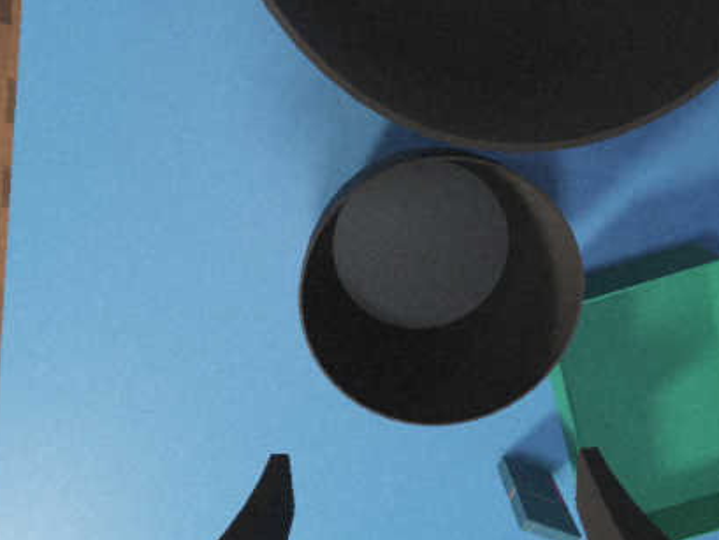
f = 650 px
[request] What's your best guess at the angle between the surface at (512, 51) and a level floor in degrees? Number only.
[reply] 0
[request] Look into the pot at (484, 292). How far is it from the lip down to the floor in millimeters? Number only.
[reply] 80
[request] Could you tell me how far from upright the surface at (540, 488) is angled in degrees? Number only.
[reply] 0
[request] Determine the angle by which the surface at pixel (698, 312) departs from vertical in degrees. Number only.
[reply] 90
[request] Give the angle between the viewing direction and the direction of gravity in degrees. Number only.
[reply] 18
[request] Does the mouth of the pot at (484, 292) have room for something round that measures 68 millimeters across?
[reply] Yes
